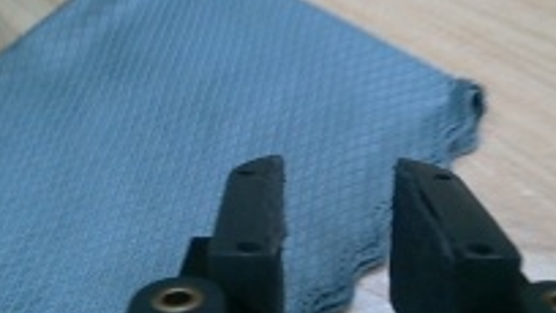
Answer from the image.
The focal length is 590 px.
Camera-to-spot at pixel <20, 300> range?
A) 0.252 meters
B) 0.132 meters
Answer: B) 0.132 meters
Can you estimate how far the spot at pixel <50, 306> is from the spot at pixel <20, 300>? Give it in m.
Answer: 0.007 meters
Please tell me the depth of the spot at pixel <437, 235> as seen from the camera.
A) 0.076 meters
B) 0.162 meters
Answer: A) 0.076 meters
